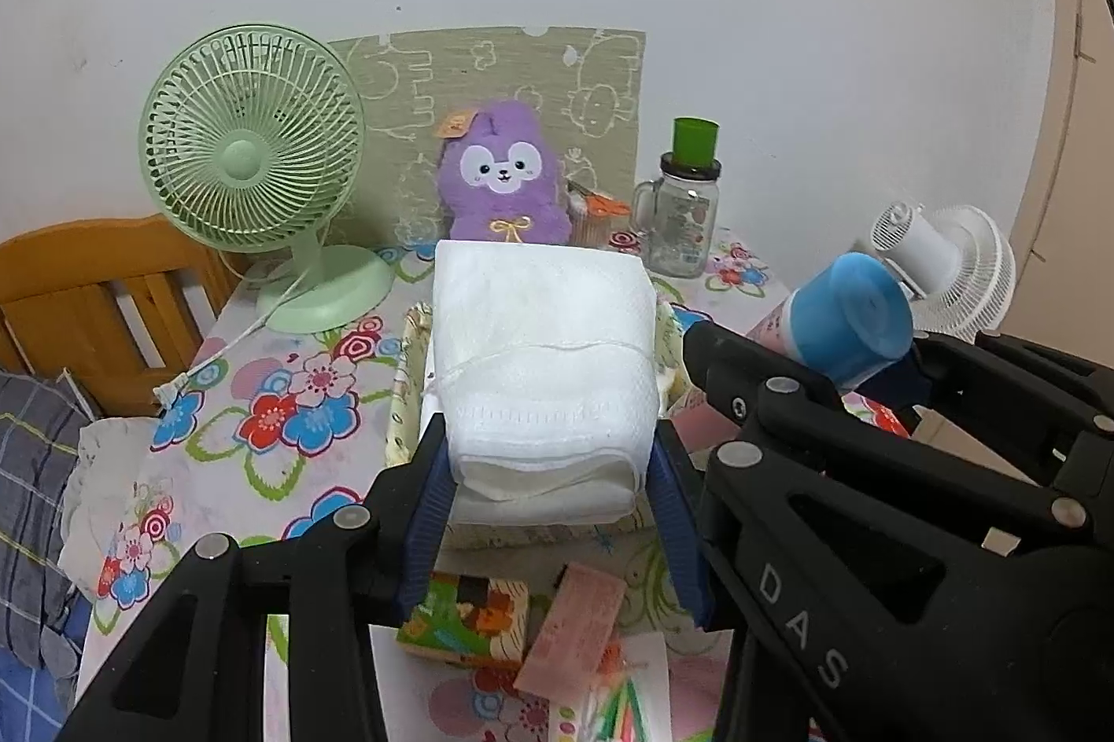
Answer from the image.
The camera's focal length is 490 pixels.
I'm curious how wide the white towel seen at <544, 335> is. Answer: 5.4 centimetres.
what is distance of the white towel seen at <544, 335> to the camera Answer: 12.3 centimetres.
